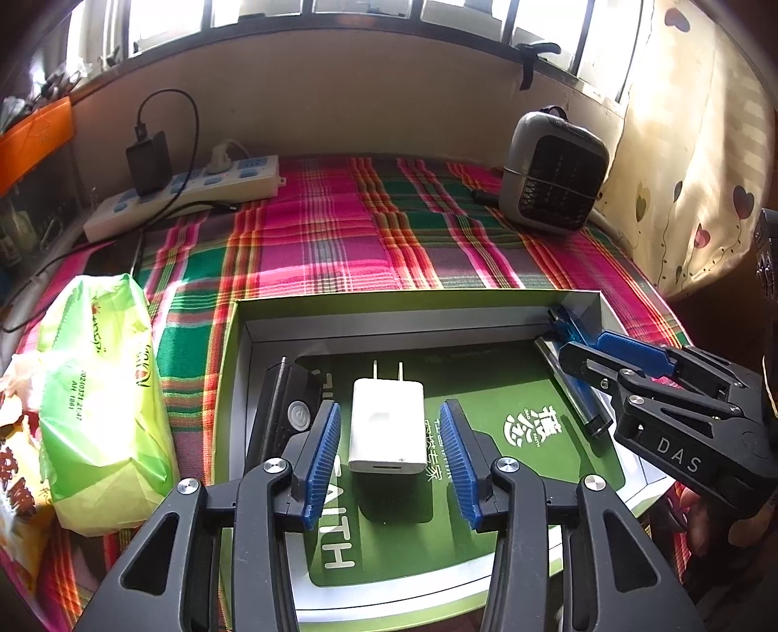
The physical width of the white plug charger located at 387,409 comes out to 0.032 metres.
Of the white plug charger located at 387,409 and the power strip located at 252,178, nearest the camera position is the white plug charger.
